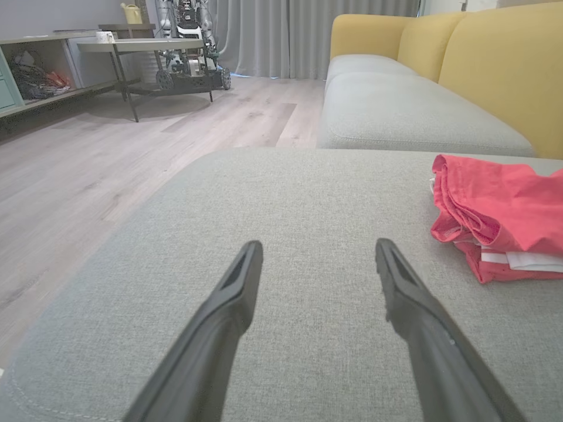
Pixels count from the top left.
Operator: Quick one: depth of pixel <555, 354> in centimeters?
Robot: ~18.0 centimeters
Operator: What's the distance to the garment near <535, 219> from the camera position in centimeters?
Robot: ~23.4 centimeters
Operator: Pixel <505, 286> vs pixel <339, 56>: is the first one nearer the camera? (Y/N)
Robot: Y
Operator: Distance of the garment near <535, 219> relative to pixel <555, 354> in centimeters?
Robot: ~11.8 centimeters
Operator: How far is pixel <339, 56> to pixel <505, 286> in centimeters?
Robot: ~285.8 centimeters
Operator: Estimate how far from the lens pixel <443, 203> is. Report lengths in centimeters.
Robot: ~27.4 centimeters
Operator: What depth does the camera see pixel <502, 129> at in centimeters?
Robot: ~69.3 centimeters
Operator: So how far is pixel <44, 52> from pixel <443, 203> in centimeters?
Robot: ~273.7 centimeters
